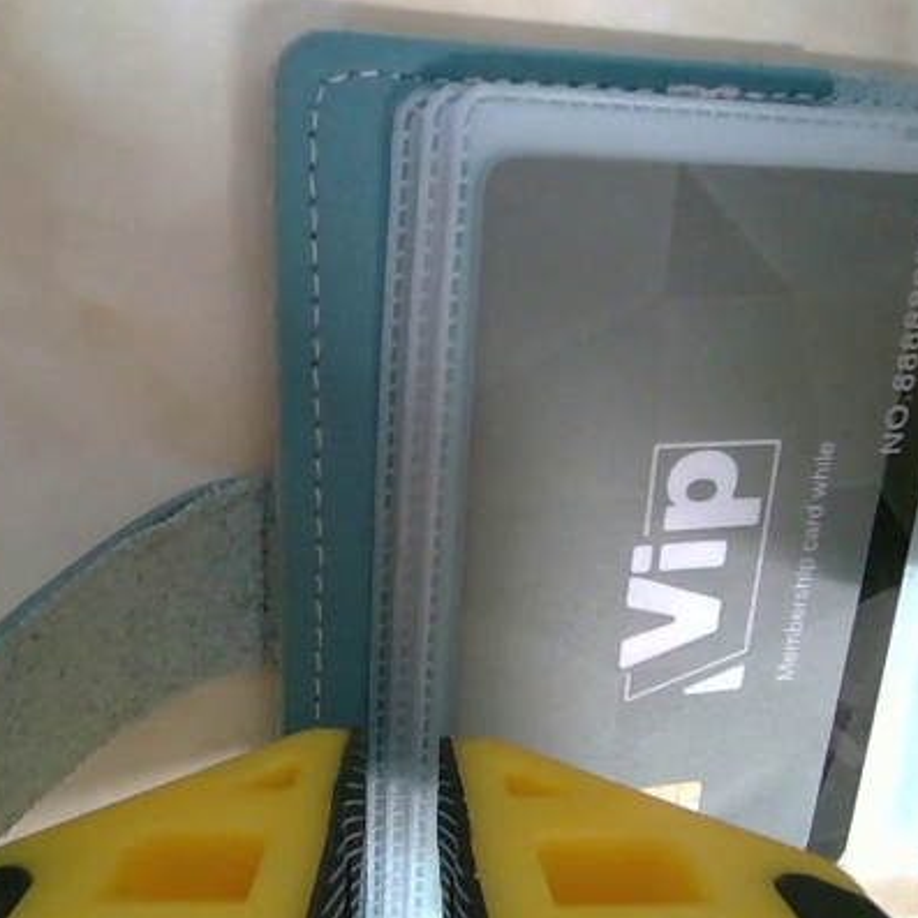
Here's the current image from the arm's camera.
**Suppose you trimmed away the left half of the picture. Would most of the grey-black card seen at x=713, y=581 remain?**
Yes

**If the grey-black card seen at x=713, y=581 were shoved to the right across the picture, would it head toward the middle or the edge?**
The edge

